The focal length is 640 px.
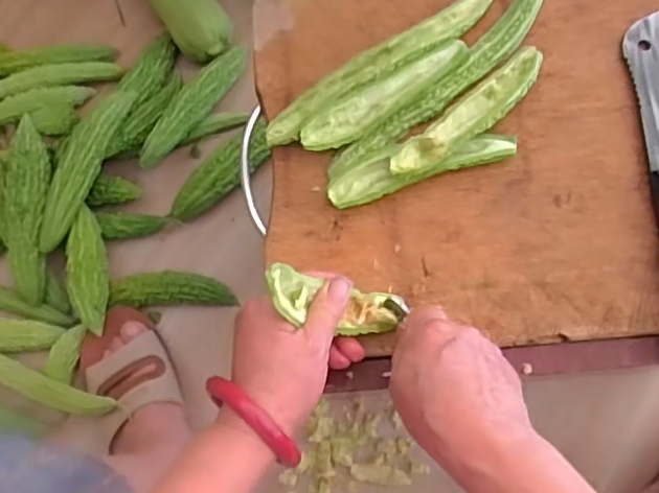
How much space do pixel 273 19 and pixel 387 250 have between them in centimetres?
21.1

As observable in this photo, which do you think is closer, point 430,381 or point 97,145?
point 430,381

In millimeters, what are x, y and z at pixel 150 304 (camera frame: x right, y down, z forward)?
(-193, 62, 686)

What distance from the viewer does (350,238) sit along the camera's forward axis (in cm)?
46.6

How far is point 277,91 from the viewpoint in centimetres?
49.7

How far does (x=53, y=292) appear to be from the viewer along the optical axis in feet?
2.282

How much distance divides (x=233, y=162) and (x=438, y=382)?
41.3 centimetres

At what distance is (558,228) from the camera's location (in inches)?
18.12

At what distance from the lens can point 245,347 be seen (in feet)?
1.274

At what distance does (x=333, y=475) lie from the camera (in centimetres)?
64.5

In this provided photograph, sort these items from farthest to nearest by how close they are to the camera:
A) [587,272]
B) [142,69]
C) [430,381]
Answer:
[142,69] > [587,272] > [430,381]

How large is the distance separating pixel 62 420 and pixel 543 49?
1.972 feet

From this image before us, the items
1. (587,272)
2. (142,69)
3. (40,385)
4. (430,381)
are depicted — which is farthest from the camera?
(142,69)

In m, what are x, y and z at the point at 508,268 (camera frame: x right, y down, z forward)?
(0.127, 0.016, 0.453)

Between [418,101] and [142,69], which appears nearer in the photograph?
[418,101]

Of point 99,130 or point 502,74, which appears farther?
point 99,130

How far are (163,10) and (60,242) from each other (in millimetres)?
295

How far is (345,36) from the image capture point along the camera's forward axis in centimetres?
50.9

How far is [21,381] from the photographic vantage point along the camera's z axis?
2.174ft

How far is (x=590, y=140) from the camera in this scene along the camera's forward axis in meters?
0.474

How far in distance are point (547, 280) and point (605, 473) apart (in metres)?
0.306

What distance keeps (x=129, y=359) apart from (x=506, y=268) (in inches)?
15.62

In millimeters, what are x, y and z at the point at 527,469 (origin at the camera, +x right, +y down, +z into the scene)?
(101, 114, 326)
